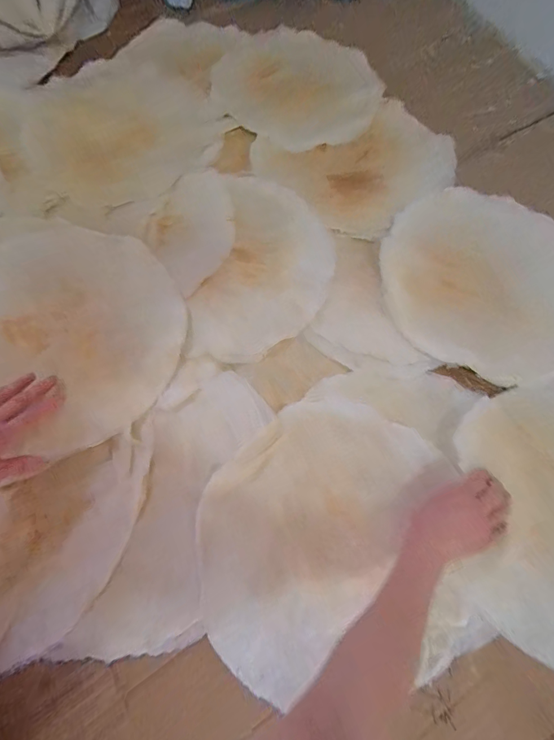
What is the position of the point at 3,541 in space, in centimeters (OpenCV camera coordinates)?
(-32.8, 20.5, 39.7)

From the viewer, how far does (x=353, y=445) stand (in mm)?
460

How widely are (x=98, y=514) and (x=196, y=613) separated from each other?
16.8cm

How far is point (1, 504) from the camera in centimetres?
40.9

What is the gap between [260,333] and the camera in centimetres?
49.7

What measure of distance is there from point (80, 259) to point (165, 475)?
0.351 meters

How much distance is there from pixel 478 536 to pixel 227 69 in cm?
85.6

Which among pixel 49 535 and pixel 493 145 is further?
pixel 493 145

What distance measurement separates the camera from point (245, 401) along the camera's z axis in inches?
18.50

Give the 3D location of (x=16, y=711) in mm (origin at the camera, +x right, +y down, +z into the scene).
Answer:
(-272, 356, 347)

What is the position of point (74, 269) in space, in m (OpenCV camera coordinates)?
(-0.306, -0.151, 0.502)

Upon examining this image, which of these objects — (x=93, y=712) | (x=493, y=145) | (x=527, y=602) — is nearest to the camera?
(x=93, y=712)

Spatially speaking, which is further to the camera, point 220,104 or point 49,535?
point 220,104

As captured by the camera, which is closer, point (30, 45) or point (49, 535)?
point (49, 535)

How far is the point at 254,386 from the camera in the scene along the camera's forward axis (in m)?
0.477

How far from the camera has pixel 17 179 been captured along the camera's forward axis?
0.575m

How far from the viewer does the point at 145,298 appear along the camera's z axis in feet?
1.612

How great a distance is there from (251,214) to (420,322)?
1.054 ft

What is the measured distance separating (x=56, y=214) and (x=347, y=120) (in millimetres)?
533

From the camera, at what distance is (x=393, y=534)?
424 mm

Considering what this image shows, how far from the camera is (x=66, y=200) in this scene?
0.557m

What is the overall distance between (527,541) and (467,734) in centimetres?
22.7

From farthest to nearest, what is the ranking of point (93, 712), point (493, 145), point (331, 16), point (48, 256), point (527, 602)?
point (331, 16)
point (493, 145)
point (48, 256)
point (527, 602)
point (93, 712)
